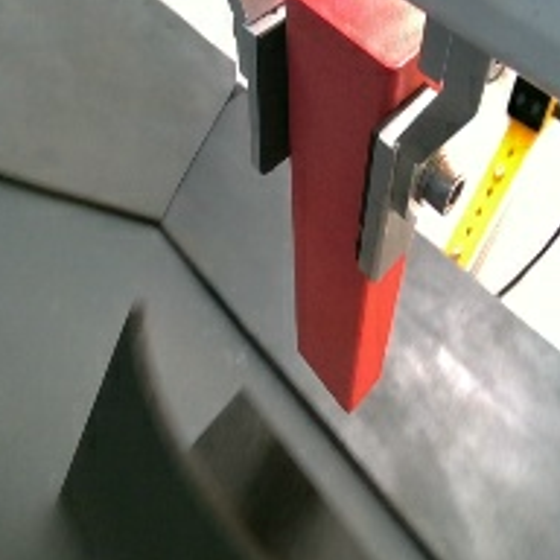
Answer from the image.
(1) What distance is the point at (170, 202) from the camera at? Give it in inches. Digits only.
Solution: 20.7
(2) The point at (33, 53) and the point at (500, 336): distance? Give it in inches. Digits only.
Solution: 18.0
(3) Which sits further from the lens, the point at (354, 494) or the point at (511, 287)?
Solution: point at (511, 287)
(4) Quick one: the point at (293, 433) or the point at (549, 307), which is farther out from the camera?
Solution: point at (549, 307)
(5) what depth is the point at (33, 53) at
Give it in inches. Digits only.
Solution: 15.9
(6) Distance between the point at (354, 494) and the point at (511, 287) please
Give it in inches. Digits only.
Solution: 11.9
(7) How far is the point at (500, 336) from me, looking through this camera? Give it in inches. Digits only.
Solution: 16.3
